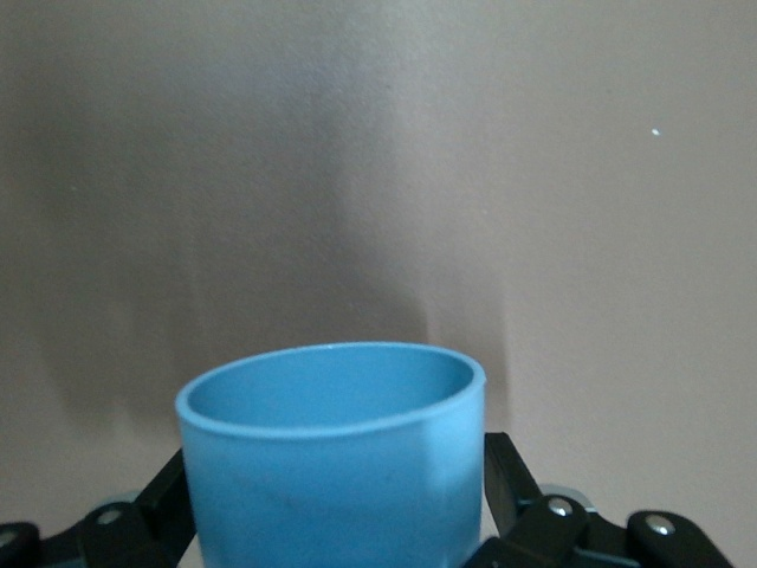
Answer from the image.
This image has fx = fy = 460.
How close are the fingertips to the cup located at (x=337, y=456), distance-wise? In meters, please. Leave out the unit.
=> 0.077
